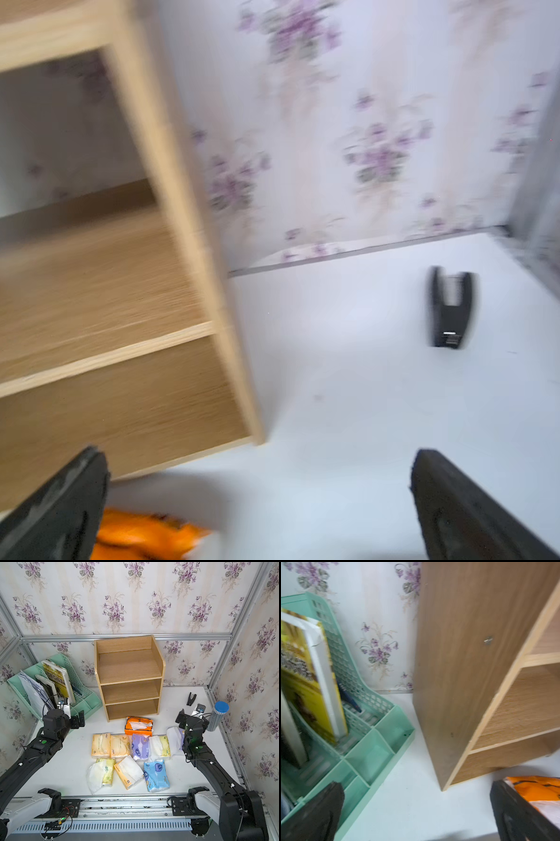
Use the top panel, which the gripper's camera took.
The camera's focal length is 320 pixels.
**Question:** fingertips to the orange pack at (140, 538), full move in tool frame pls
Report lengths in millimetres. Tell me briefly.
**Answer:** To get to the orange pack at (140, 538): 77 millimetres left, 155 millimetres down and 60 millimetres forward.

**Question:** Tell me the sideways offset of the black stapler at (451, 311) relative to the end effector. Report lengths in millimetres. Tell me briefly.
**Answer:** About 225 millimetres right.

**Question:** After going 100 millimetres forward, am I still short of the black stapler at (451, 311)?
**Answer:** Yes.

